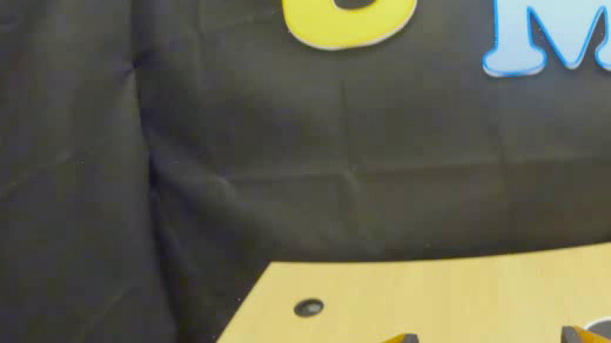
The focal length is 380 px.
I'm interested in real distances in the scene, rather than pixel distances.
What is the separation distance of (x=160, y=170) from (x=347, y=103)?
0.513 metres

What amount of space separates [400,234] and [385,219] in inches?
1.79

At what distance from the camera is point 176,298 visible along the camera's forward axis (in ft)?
3.389

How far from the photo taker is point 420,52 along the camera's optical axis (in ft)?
1.918

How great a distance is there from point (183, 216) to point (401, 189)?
0.548 metres

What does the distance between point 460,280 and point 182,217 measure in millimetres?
666

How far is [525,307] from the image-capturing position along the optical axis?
0.466 m

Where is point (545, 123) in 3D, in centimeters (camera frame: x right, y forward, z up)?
(40.9, 54.6, 9.7)

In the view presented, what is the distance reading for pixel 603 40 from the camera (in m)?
0.445

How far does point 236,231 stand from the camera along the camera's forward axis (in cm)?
86.1

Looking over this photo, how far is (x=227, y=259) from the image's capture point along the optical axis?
2.962 ft

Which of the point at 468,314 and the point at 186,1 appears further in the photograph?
the point at 186,1

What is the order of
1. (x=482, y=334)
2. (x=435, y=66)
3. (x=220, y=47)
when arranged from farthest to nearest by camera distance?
(x=220, y=47) → (x=435, y=66) → (x=482, y=334)

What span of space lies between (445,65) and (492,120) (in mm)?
139

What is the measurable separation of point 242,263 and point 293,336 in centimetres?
34.3

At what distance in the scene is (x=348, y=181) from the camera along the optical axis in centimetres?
71.8

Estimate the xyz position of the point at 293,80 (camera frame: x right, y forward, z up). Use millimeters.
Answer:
(-32, 688, 186)

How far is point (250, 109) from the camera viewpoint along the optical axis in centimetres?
74.2

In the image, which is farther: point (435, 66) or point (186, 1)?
point (186, 1)

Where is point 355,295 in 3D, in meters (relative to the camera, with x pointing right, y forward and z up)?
(0.074, 0.637, -0.247)

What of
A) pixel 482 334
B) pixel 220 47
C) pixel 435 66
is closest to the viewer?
pixel 482 334

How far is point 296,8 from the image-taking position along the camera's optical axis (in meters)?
0.627
